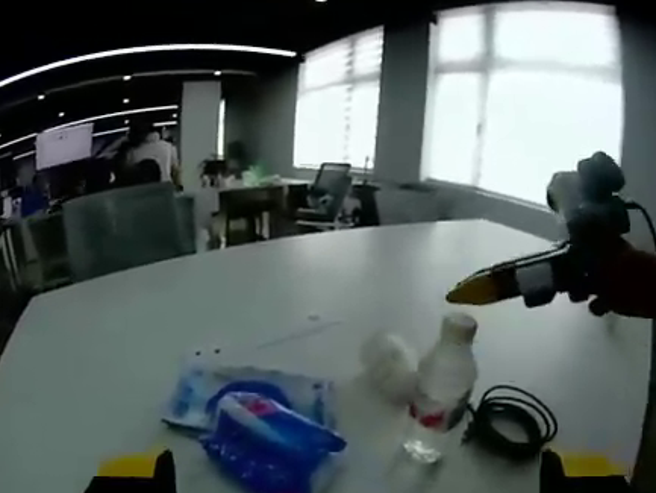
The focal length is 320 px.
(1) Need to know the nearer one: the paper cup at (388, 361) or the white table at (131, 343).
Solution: paper cup
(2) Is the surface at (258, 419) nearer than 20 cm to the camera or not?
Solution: no
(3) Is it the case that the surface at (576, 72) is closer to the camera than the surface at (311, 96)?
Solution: yes
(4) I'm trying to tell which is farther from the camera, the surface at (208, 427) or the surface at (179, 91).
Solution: surface at (179, 91)
